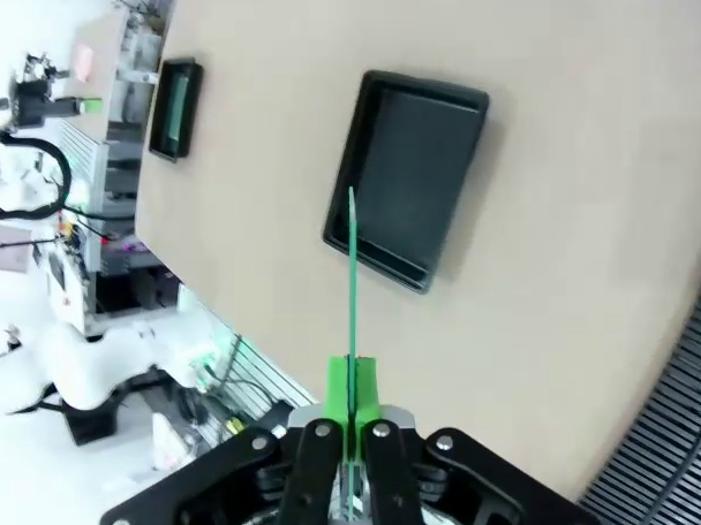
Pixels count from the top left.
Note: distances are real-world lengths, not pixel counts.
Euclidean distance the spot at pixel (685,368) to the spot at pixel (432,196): 278 mm
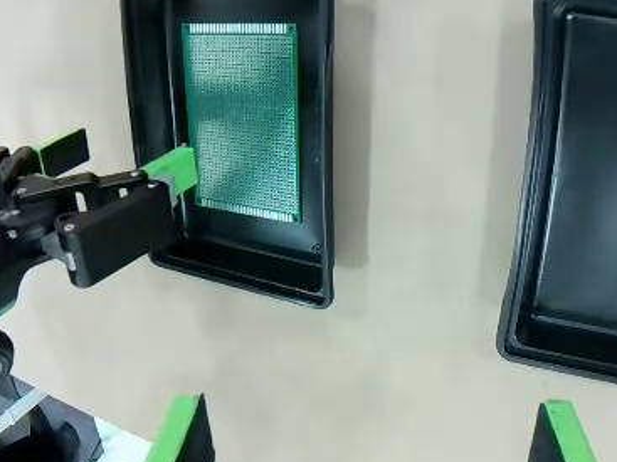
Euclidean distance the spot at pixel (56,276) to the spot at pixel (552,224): 420 mm
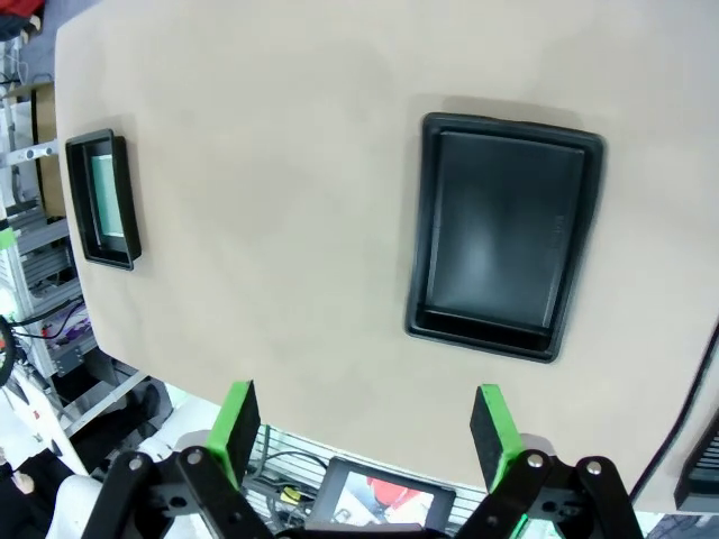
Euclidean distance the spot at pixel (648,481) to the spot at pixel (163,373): 712 mm
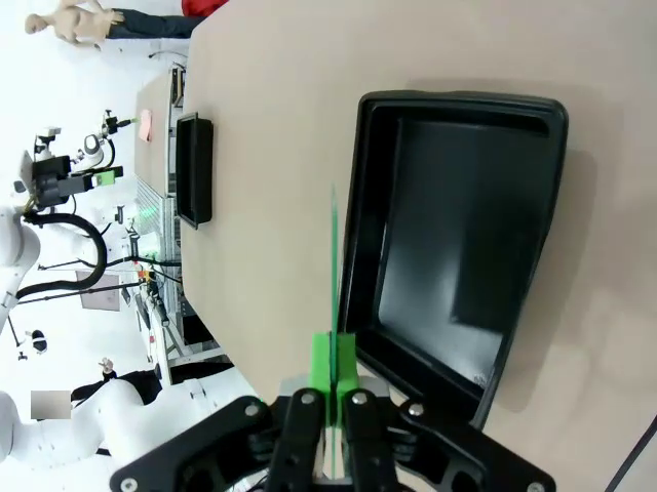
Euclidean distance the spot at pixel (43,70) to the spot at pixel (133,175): 1331 mm
